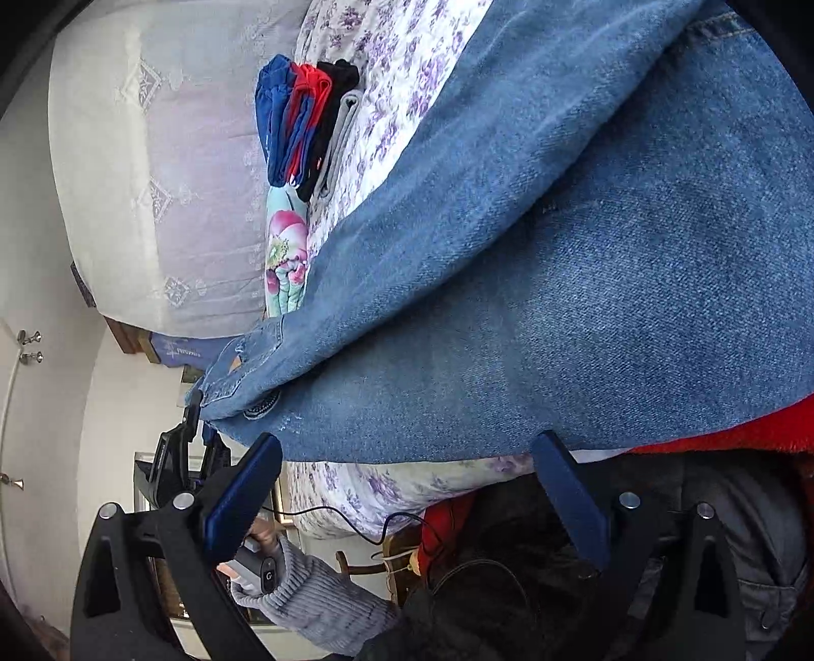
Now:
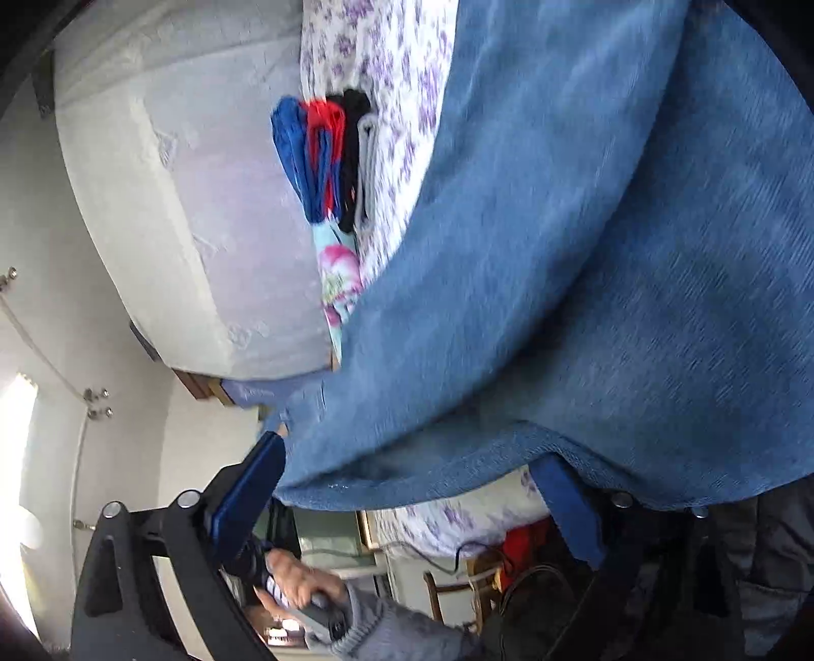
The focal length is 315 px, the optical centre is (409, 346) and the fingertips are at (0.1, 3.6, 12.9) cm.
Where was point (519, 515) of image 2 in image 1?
[447, 484]
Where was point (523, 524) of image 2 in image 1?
[447, 496]
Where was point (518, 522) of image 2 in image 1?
[444, 493]
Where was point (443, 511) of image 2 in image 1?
[368, 481]
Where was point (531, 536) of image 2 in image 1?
[448, 516]
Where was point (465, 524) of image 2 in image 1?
[390, 495]
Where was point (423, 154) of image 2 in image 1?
[406, 135]
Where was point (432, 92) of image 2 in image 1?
[431, 83]
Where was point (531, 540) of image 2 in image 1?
[448, 519]
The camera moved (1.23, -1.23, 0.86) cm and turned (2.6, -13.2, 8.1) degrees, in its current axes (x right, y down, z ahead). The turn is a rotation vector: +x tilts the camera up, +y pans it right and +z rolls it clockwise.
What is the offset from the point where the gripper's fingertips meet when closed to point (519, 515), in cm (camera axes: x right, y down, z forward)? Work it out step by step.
In image 1: (447, 484)
Lens distortion: too large to triangulate
Depth ≈ 15.8 cm
Right of the camera ≈ 6.5 cm
Down from the camera ≈ 9.9 cm
From the fingertips = (right, down, depth) − fingertips = (6.5, 9.9, 15.8) − (0.1, 3.6, 12.9) = (6.4, 6.3, 2.9) cm
Would the fingertips close on that exact spot? no
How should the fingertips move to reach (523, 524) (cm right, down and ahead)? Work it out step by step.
In image 1: (447, 496)
Lens distortion: too large to triangulate
Depth ≈ 17.8 cm
Right of the camera ≈ 7.7 cm
Down from the camera ≈ 12.0 cm
From the fingertips = (right, down, depth) − fingertips = (7.7, 12.0, 17.8) − (0.1, 3.6, 12.9) = (7.6, 8.4, 4.9) cm
Would the fingertips close on that exact spot? no
